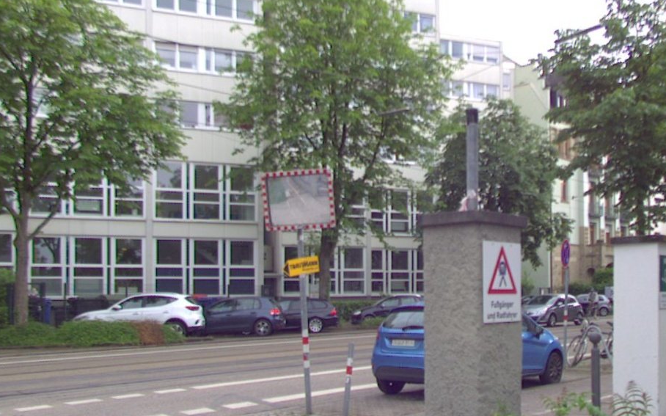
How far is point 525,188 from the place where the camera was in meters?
38.4

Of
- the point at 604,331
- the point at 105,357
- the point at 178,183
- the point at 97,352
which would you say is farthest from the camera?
the point at 178,183

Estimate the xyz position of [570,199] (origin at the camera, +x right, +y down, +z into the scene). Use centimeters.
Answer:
(1996, -72, 6053)

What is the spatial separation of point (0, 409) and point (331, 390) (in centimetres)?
485

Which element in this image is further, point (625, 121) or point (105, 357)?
point (105, 357)

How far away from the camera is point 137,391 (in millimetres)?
11643

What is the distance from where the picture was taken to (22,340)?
2259cm

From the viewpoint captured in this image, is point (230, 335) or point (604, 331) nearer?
point (604, 331)

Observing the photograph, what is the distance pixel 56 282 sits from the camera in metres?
34.9

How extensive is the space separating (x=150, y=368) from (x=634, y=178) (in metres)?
11.7

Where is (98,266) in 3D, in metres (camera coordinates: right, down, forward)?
(-11.09, 2.76, 35.55)

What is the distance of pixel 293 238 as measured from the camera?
1675 inches

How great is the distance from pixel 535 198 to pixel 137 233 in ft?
67.3

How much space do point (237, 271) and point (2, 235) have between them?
10707 millimetres

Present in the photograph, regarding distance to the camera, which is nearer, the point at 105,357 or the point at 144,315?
the point at 105,357

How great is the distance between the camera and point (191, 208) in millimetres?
37149

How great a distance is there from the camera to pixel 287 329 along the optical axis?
2902 centimetres

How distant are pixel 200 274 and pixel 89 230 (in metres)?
5.56

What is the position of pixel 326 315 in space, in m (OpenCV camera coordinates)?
(-0.23, 4.21, 29.20)

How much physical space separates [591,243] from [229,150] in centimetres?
3790

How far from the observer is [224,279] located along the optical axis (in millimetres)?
37255

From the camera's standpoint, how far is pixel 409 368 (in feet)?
33.3

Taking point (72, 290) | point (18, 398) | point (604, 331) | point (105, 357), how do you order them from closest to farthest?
point (604, 331), point (18, 398), point (105, 357), point (72, 290)
